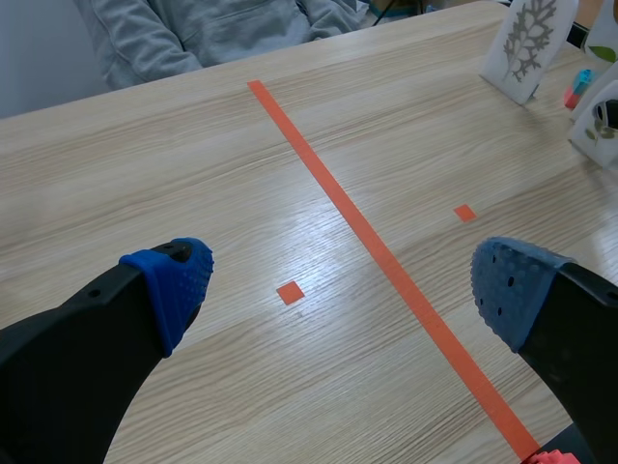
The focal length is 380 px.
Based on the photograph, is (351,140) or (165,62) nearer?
(351,140)

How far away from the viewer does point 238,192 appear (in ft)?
1.40

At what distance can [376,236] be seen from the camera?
0.40m

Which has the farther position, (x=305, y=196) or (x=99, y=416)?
(x=305, y=196)

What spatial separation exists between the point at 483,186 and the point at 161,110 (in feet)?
1.39

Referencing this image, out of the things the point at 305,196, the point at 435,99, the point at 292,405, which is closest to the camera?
the point at 292,405

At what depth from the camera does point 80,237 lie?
38.5 cm

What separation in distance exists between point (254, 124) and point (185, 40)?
0.37 metres

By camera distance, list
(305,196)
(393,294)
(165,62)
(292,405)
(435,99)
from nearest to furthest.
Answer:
1. (292,405)
2. (393,294)
3. (305,196)
4. (435,99)
5. (165,62)

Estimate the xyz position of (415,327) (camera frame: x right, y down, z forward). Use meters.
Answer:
(0.094, 0.079, 0.344)

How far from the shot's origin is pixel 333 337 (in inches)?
13.21

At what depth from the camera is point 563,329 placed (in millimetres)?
85

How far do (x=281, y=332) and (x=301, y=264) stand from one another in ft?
0.24

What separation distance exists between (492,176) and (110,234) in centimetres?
43.9

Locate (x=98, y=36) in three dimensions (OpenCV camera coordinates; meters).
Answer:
(-0.433, -0.413, 0.758)

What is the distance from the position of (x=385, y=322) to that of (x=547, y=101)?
1.458 feet

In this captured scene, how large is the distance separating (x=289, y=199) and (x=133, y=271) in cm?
34.2

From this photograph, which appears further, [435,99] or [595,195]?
[435,99]

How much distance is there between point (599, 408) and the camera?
7.9 centimetres

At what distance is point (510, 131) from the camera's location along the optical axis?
50.7 centimetres

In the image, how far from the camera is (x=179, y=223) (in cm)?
39.9

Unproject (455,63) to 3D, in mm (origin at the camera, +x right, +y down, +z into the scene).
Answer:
(226, -280, 595)

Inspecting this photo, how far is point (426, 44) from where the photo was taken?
2.045 ft
